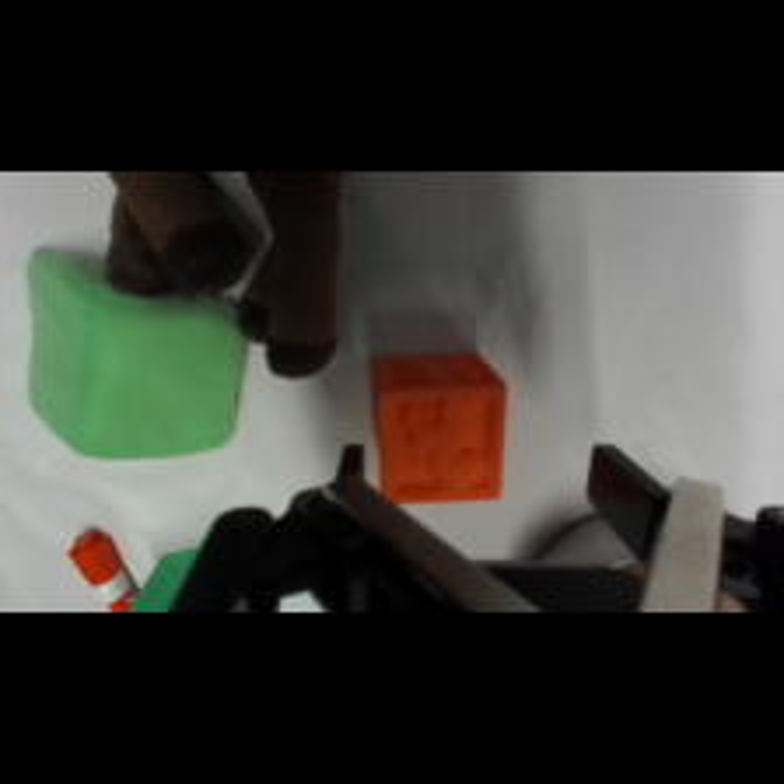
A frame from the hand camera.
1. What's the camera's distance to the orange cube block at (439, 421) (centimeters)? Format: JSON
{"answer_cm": 17.7}
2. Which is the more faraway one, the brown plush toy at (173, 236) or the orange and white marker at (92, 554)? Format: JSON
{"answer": "orange and white marker"}
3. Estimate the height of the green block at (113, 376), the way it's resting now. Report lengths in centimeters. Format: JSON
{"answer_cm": 4.7}
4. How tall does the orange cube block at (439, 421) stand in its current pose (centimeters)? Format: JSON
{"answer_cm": 5.1}
